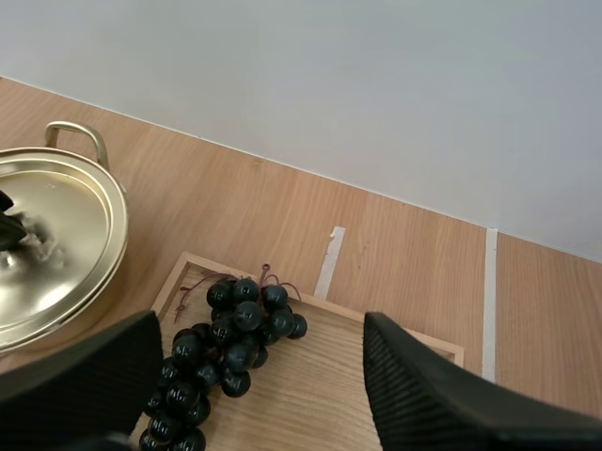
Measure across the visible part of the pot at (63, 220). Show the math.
True size ≈ 17.8 cm
Edges: (63, 121), (63, 339)
Size in pixels = 339 - 121 = 218 px
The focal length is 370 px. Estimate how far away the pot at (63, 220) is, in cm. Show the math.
Distance from the camera = focal length × true size / size in pixels = 370 × 17.8 / 218 = 30.2 cm
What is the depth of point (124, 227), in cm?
27.7
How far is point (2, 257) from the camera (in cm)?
25.3
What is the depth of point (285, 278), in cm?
35.1
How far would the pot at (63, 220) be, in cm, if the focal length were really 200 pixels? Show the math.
Distance from the camera = focal length × true size / size in pixels = 200 × 17.8 / 218 = 16.3 cm
